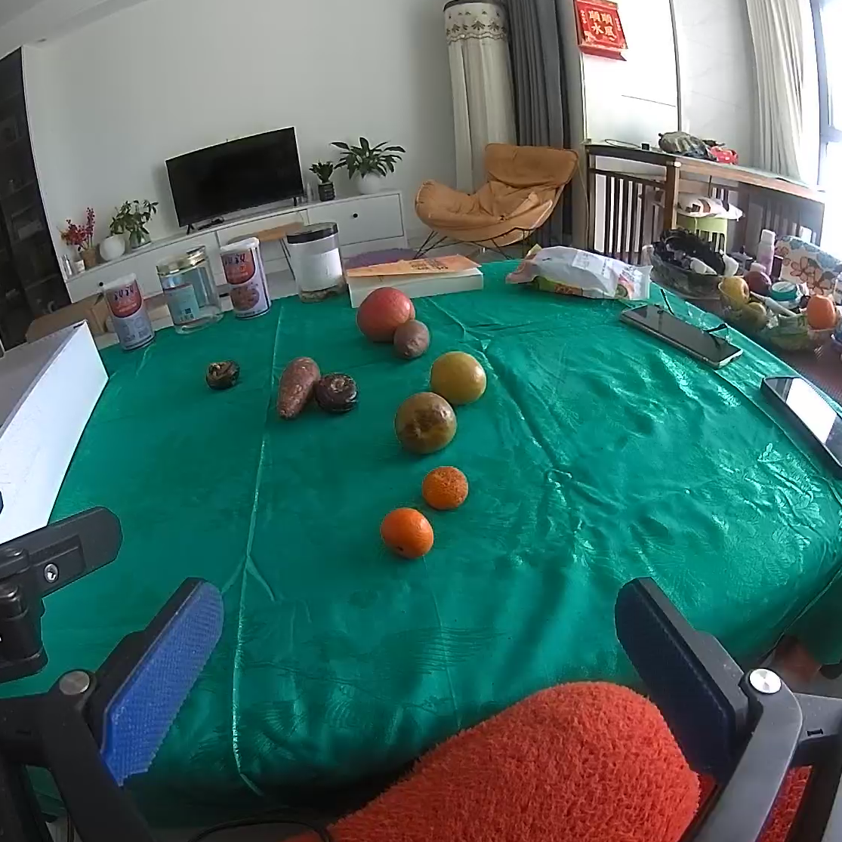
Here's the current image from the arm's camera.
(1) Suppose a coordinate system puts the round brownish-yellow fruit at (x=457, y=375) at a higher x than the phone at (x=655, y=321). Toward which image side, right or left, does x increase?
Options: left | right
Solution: left
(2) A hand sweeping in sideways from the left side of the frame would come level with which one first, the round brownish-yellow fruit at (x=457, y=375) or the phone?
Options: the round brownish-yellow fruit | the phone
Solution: the round brownish-yellow fruit
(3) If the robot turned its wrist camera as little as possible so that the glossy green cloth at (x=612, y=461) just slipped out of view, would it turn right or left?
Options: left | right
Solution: left
